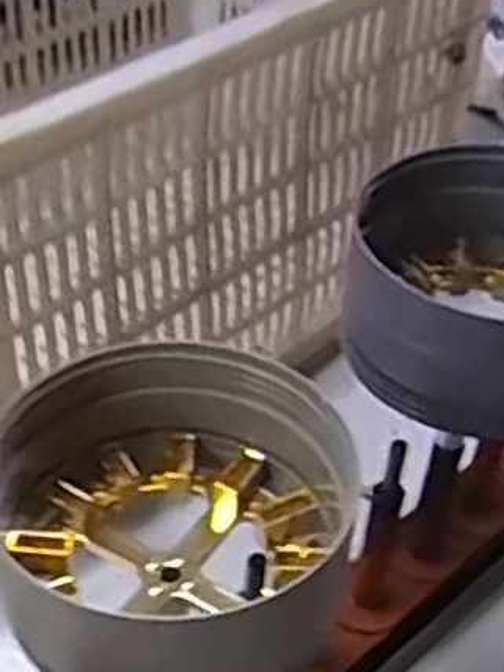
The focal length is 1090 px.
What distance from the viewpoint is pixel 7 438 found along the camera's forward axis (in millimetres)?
424

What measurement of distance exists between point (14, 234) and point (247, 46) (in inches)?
7.19

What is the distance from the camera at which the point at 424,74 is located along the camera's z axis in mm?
793

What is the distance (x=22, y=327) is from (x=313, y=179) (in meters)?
0.250

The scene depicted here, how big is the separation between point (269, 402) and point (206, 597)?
3.20 inches

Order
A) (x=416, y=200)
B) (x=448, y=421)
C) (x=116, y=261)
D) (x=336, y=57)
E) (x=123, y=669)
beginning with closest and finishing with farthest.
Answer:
(x=123, y=669), (x=448, y=421), (x=416, y=200), (x=116, y=261), (x=336, y=57)

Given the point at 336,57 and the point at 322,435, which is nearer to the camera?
the point at 322,435

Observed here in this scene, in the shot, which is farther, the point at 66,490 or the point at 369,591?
the point at 369,591

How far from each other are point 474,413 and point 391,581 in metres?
0.181

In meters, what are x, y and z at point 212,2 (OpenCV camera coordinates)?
(-0.037, -0.290, 1.003)

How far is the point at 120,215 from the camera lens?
0.610m

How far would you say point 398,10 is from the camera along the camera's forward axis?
2.421ft

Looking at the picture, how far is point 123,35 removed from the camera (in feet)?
3.199

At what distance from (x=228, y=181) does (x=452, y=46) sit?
0.710 feet

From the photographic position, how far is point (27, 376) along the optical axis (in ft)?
1.915

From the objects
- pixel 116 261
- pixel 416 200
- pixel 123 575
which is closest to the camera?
pixel 123 575

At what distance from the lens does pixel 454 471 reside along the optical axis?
63.1cm

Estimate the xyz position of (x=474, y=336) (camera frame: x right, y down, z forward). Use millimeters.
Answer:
(92, 1, 466)

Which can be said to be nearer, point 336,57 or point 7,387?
point 7,387

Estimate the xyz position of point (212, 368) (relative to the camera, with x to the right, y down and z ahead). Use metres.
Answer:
(-0.016, 0.013, 0.432)

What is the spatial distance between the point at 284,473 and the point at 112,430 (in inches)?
2.97

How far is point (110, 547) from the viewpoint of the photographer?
0.434 meters

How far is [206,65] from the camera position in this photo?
613 millimetres
